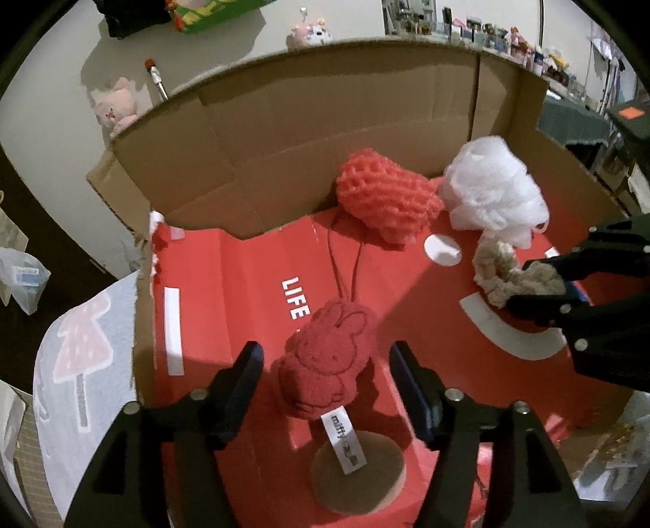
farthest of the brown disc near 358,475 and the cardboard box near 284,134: the cardboard box
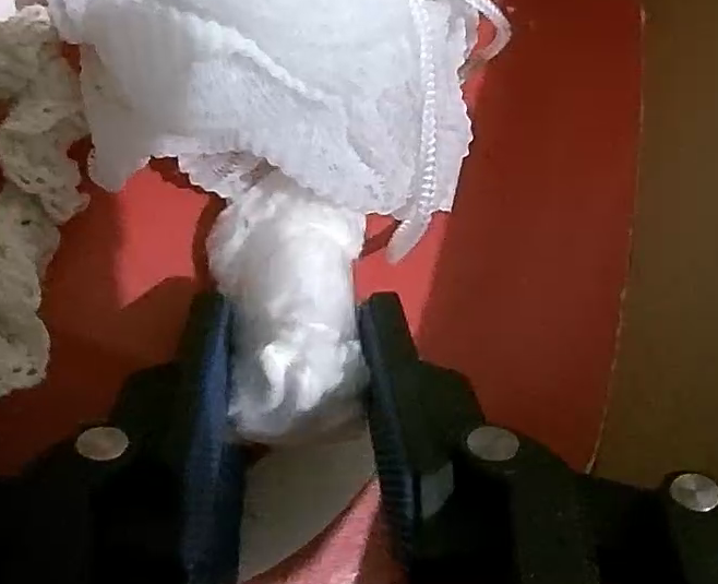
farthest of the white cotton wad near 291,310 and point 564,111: point 564,111
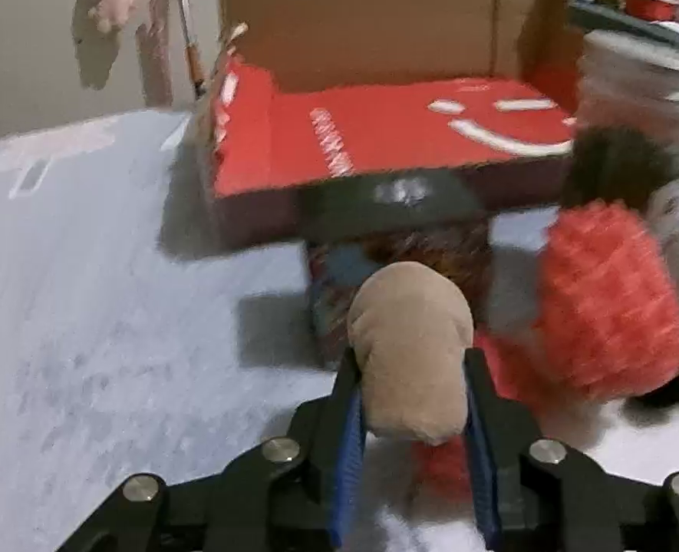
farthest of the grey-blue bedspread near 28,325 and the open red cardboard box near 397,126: the open red cardboard box
